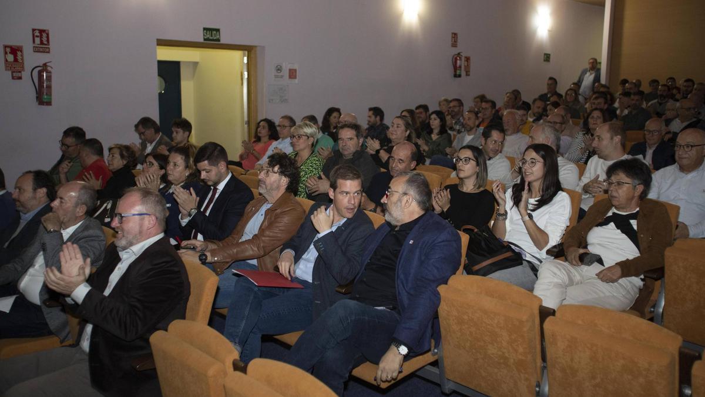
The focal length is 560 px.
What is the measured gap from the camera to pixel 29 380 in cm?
251

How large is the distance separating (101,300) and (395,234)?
140cm

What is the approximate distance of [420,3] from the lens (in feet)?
36.2

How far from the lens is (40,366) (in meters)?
2.77

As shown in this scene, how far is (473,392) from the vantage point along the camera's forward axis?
2.63m

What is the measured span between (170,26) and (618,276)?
701cm

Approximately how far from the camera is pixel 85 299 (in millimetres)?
2266

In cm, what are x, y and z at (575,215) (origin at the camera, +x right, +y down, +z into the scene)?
(152, 12, 382)

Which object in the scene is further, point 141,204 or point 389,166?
point 389,166

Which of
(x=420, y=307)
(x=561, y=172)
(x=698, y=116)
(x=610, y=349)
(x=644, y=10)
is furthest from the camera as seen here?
(x=644, y=10)

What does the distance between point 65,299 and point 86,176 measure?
10.00ft

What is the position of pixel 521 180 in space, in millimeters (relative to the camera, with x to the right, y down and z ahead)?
(1139, -122, 3770)

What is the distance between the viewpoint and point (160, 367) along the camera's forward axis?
2.06 meters

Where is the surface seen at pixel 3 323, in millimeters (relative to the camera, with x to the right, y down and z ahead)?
(-1896, 677, 3051)

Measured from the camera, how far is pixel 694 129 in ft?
13.8

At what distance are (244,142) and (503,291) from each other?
5.59 metres

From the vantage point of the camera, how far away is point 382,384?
2490 mm

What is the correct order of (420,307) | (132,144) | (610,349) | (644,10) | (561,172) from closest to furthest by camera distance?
1. (610,349)
2. (420,307)
3. (561,172)
4. (132,144)
5. (644,10)

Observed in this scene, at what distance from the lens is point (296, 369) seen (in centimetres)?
167

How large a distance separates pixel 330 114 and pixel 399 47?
3056mm

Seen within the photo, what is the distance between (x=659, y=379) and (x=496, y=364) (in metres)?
0.70

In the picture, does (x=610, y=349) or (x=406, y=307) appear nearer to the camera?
(x=610, y=349)

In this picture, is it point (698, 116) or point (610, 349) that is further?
point (698, 116)
